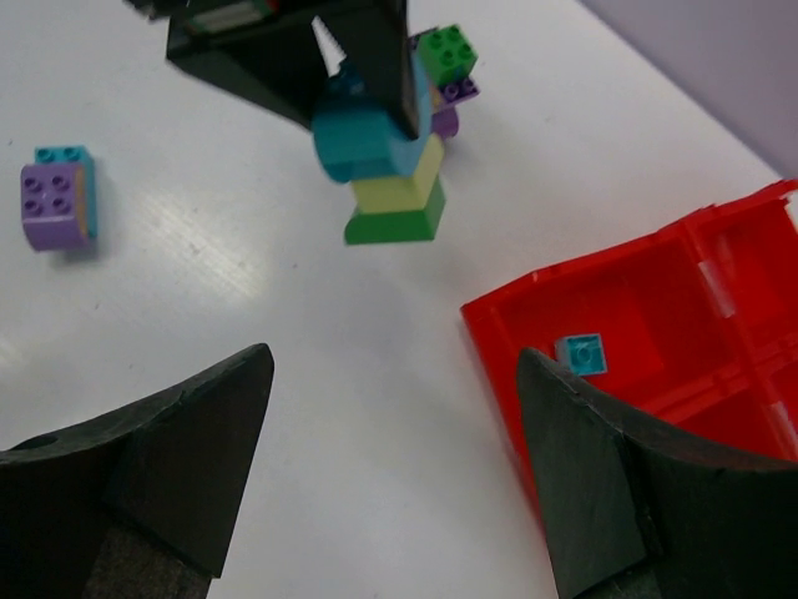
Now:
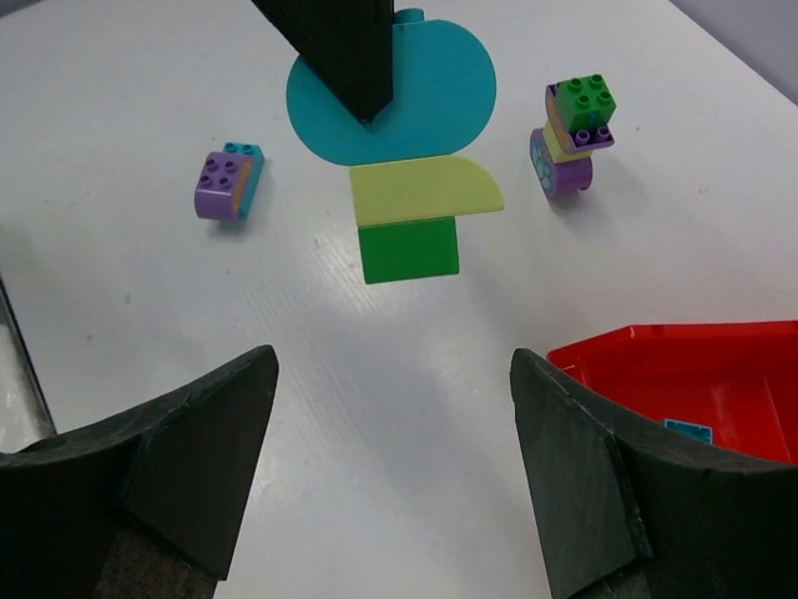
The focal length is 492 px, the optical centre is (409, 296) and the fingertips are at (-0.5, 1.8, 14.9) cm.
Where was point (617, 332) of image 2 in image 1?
[523, 279]
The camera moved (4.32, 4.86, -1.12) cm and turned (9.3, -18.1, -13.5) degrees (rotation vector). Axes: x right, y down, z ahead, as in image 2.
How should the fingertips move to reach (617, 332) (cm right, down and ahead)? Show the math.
In image 1: (523, 279)
Lens distortion: small
Without the rotation = (523, 279) rotated by (-9.3, 18.1, 13.5) degrees = (699, 414)
Parallax in x = 699 − 617 = 82 px
Pixels from centre = 699 − 409 = 290 px
Depth = (focal length × move right − pixels from centre × move ahead) ÷ parallax = (492 × 4.32 − 290 × (-1.12)) ÷ 82 = (2125.44 − (-324.8)) ÷ 82 = 2450.24 ÷ 82 = 29.9 cm
Right of the camera = (x − centre x) × depth ÷ focal length = (617 − 409) × 29.9 ÷ 492 = 12.6 cm
Down from the camera = (y − centre y) × depth ÷ focal length = (332 − 296) × 29.9 ÷ 492 = 2.2 cm
Offset = (right, down, depth) − fingertips = (12.6, 2.2, 29.9) − (-0.5, 1.8, 14.9) = (13.1, 0.4, 15.0) cm
If I closed now, would that point be between the fingertips? no
